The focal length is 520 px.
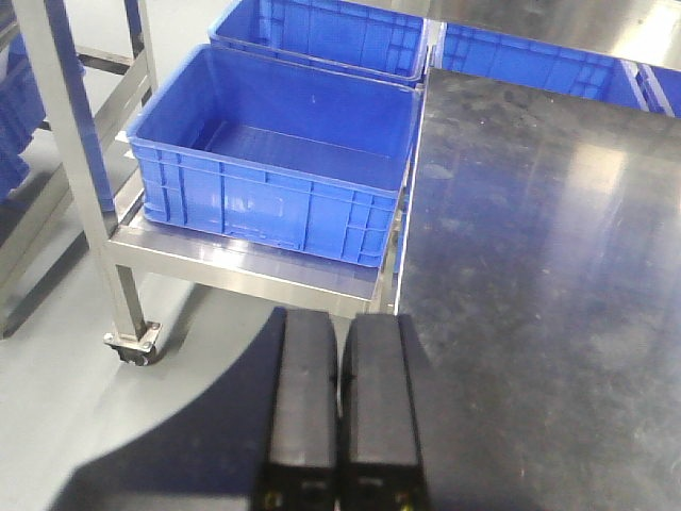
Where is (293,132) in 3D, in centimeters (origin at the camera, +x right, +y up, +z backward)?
(-7.2, 20.7, -110.4)

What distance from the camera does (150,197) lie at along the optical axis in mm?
865

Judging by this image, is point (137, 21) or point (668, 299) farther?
point (137, 21)

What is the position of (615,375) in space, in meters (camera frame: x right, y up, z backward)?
(0.166, -0.083, -0.306)

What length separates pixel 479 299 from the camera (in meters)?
0.331

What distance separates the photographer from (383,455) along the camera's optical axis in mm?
76

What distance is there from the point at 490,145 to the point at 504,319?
18.4 centimetres

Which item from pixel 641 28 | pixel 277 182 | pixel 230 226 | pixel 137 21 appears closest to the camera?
pixel 641 28

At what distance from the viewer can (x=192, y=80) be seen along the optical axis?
0.976 meters

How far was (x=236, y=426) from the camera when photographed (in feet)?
0.248

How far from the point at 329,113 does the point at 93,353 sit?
75.2 cm

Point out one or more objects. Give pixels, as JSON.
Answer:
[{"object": "blue crate", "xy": [265, 160]}]

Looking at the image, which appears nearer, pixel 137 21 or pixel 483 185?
pixel 483 185

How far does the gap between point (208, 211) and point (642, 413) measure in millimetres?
692

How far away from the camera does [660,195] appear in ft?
1.412

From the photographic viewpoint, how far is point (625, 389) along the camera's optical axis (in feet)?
0.985

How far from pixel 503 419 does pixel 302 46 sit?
44.13 inches

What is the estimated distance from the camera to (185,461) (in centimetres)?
6.6
